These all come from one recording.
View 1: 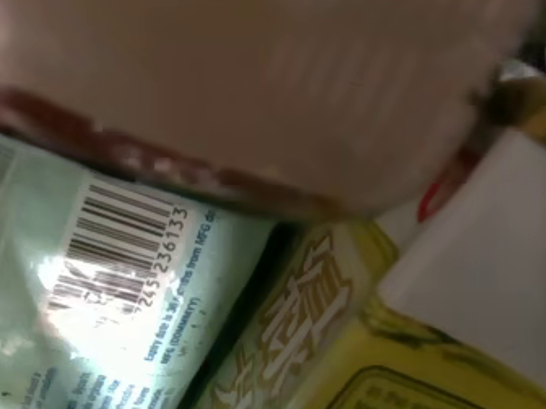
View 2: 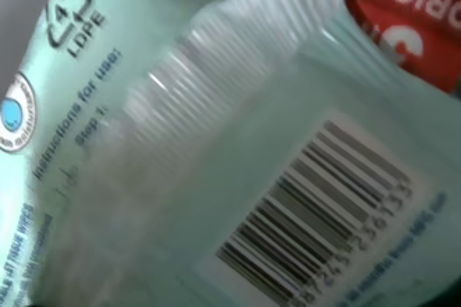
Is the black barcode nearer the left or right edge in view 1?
Left
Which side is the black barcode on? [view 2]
Right
